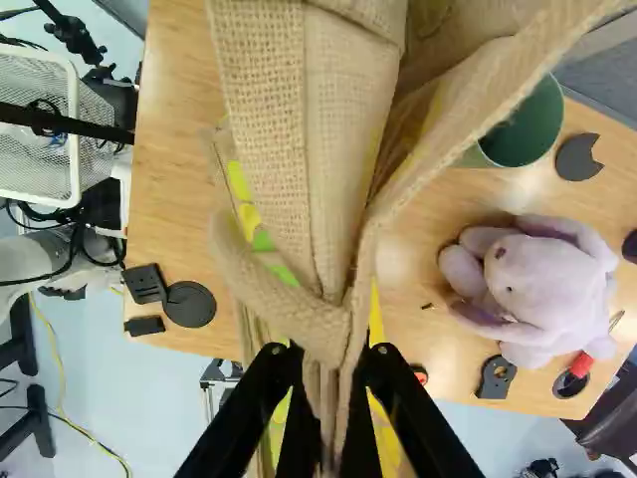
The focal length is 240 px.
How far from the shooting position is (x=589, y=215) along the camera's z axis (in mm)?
411

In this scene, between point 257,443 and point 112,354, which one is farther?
point 112,354

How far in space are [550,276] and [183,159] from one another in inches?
20.17

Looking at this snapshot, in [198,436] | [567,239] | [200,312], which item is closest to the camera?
[567,239]

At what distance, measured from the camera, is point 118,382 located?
1323 mm

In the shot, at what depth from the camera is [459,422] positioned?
1499mm

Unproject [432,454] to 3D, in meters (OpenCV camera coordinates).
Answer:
(0.037, 0.071, 0.081)

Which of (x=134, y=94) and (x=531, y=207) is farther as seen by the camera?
(x=134, y=94)

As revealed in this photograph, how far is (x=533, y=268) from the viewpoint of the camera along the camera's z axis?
27.4cm

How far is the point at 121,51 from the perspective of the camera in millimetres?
897

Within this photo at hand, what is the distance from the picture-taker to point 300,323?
93 millimetres

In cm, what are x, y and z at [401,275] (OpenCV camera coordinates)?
(13.6, 4.9, 42.8)

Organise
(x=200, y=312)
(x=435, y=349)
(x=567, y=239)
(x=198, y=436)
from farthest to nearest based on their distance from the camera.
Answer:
(x=198, y=436) > (x=435, y=349) > (x=200, y=312) > (x=567, y=239)

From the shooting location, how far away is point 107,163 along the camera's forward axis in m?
0.431

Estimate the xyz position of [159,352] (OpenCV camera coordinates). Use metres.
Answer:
(-0.899, 0.561, 1.274)

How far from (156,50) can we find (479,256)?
1.839ft

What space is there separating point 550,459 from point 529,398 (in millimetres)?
2043

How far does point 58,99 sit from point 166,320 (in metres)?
0.430

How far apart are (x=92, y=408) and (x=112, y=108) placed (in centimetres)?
183.2

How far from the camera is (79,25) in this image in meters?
0.478

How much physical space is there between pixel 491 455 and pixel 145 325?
230.7 cm

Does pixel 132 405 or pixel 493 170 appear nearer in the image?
pixel 493 170

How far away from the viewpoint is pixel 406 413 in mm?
96
